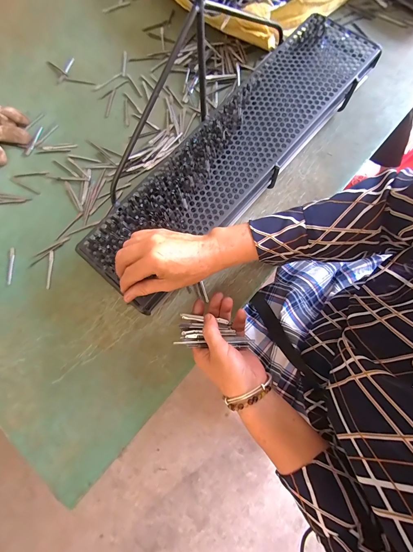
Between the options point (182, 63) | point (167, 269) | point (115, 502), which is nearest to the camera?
point (167, 269)

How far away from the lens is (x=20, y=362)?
411 millimetres

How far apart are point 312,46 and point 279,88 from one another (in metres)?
0.113

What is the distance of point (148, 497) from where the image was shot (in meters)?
0.892

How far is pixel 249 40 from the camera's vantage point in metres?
0.544

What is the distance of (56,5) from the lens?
60.3 centimetres

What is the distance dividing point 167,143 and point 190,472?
1.031 meters

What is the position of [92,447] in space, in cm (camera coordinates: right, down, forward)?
(-16.4, 24.5, 37.2)

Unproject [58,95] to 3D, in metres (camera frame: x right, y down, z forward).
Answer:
(-0.306, -0.374, 0.539)

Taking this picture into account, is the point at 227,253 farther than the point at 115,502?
No

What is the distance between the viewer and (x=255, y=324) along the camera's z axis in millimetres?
468

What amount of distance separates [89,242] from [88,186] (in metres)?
0.171

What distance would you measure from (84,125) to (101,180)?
0.135m

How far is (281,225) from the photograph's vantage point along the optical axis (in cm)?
30.9

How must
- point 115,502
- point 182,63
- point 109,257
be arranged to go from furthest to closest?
1. point 115,502
2. point 182,63
3. point 109,257

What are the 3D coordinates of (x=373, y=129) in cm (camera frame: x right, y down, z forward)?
(32.2, -28.3, 50.2)

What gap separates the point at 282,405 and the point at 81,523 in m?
1.072

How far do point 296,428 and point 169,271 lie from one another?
233mm

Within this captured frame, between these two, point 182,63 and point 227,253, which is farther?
point 182,63

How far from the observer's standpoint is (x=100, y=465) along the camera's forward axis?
1.208ft

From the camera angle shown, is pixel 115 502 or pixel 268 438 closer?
pixel 268 438

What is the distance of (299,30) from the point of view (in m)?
0.474

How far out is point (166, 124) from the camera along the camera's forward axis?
0.516 metres
